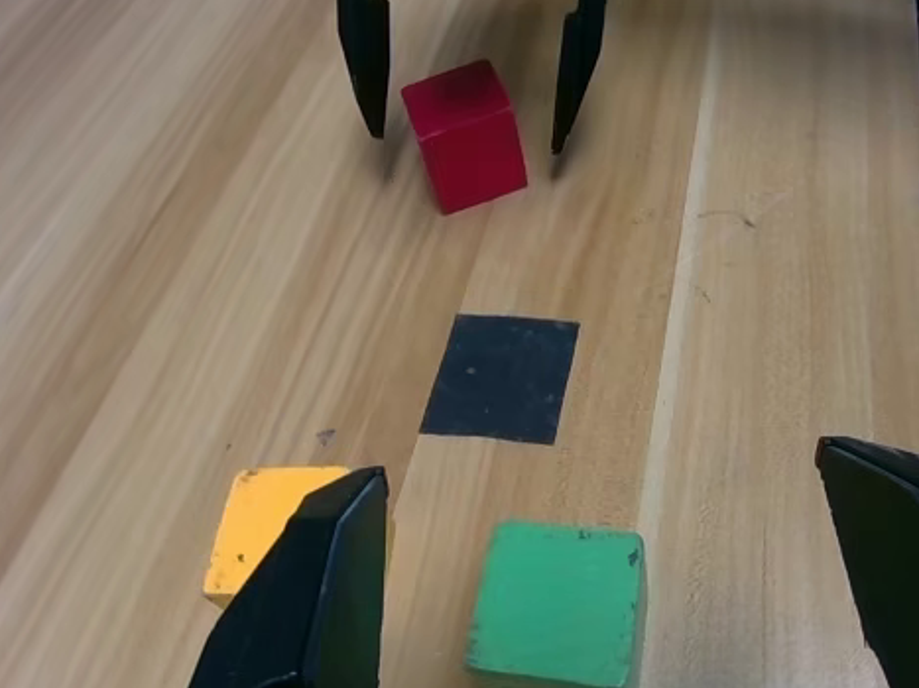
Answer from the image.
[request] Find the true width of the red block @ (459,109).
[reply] Maybe 3.9 cm.
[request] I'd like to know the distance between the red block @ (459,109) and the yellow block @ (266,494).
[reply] It comes to 18.1 cm.
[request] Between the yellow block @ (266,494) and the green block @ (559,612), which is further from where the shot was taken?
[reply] Probably the yellow block.
